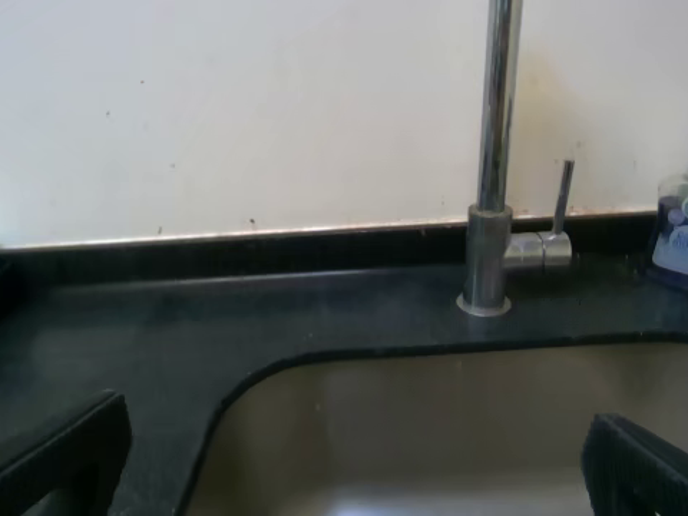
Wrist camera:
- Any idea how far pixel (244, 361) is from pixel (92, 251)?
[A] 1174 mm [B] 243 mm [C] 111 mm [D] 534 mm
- [B]
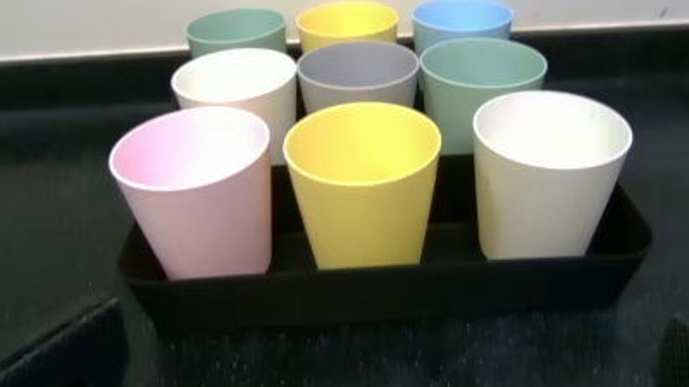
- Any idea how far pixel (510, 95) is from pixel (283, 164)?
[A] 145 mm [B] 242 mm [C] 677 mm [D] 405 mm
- [A]
